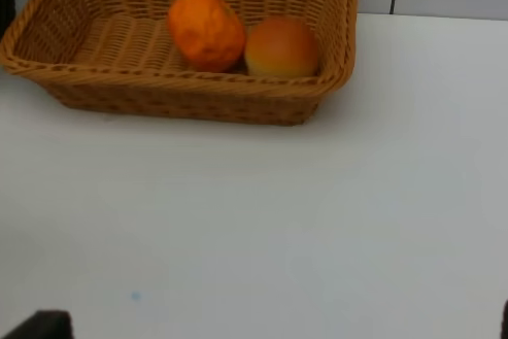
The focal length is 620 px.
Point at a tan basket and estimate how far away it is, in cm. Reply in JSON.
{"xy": [90, 39], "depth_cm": 57.8}
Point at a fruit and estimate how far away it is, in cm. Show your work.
Location: (207, 30)
Edge pixels: (180, 52), (231, 8)
Apparent size = sqrt((231 - 180)^2 + (52 - 8)^2) = 67 px
Physical size: about 5.6 cm
Depth = focal length * physical size / apparent size = 620 * 5.6 / 67 = 51.8 cm
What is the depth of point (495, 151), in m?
0.475
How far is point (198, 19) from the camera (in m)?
0.501
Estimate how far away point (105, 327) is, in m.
0.379
